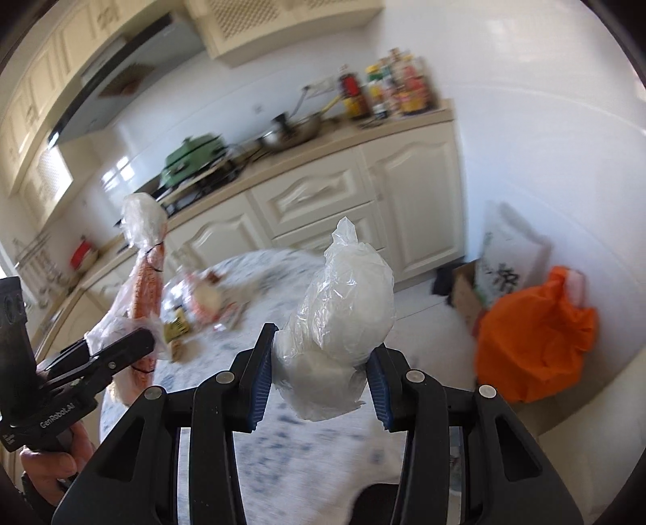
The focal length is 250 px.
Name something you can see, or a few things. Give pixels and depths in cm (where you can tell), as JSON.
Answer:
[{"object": "orange bag", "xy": [532, 335]}, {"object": "crumpled white plastic bag", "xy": [343, 306], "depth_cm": 7.8}]

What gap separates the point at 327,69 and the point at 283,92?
0.27 metres

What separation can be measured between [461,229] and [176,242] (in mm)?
1251

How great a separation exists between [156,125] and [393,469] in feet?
5.56

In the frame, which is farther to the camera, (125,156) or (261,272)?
(125,156)

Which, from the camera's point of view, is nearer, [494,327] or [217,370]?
[217,370]

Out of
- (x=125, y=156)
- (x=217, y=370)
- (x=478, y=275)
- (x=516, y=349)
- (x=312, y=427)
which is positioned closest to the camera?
(x=312, y=427)

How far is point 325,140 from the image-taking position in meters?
0.83

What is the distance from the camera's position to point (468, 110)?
60.4 centimetres

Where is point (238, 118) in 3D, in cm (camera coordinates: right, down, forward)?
(-42.4, -79.2, 113.2)

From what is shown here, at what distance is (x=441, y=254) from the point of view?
108.1cm

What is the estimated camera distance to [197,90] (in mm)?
998

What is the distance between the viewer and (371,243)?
100.7cm

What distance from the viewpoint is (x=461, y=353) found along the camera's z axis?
84.2cm

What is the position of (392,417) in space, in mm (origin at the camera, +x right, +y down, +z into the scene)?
(22, 45, 62)

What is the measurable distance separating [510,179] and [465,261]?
0.61 m

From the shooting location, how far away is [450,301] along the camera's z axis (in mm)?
1040

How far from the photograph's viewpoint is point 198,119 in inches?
43.20
